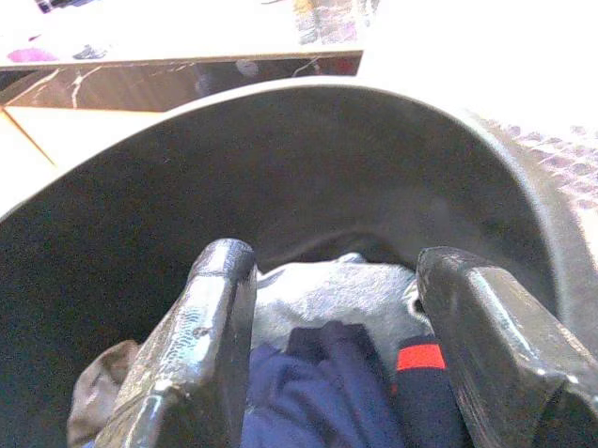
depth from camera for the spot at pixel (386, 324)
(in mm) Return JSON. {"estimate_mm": 257}
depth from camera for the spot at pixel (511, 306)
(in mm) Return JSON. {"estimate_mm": 64}
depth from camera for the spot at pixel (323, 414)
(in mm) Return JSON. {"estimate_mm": 191}
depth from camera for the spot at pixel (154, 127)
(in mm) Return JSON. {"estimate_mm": 239}
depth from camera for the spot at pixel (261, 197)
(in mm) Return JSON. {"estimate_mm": 295}
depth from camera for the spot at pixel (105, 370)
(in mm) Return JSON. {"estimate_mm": 274}
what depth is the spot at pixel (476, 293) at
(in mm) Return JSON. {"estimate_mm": 69}
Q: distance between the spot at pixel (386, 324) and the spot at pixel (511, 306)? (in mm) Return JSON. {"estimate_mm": 201}
